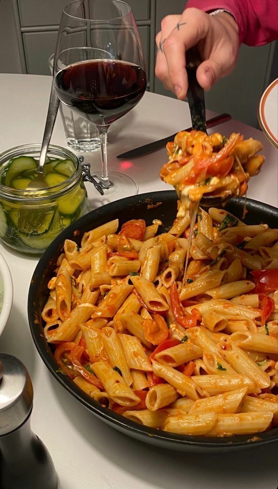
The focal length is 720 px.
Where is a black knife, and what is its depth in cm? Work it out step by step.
Position in the image: (169, 139)
Opposite edges: (117, 158), (230, 115)
Size in pixels = √((230 − 117)² + (158 − 115)²) = 121 px
True size ≈ 15.9 cm
Distance = focal length × true size / size in pixels = 720 × 15.9 / 121 = 94.6 cm
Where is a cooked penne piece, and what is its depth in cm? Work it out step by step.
Position in the image: (241, 423)
Opposite edges: (206, 433), (271, 418)
Size in pixels = √((271 − 206)² + (433 − 418)²) = 67 px
True size ≈ 5.7 cm
Distance = focal length × true size / size in pixels = 720 × 5.7 / 67 = 61.3 cm
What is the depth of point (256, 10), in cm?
94.4
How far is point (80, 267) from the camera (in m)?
0.748
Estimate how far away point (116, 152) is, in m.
0.971
